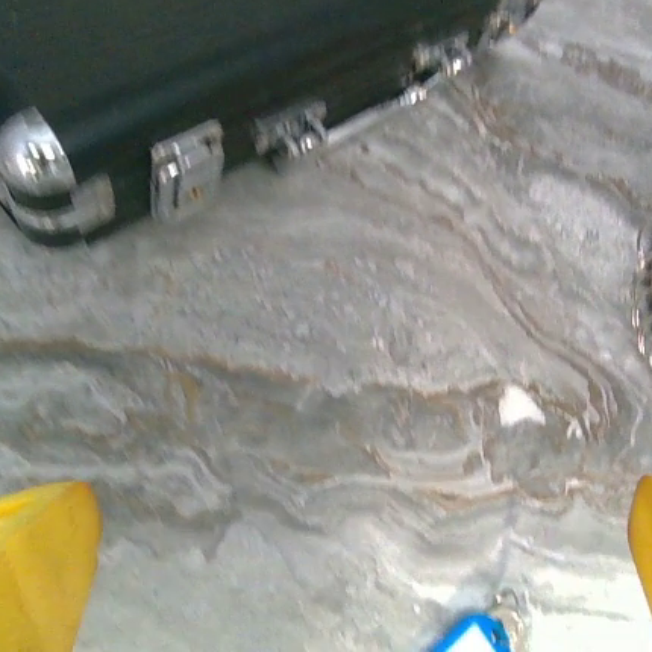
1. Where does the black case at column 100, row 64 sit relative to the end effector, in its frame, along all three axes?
You'd move 7.8 cm to the left, 5.6 cm up and 11.8 cm forward.
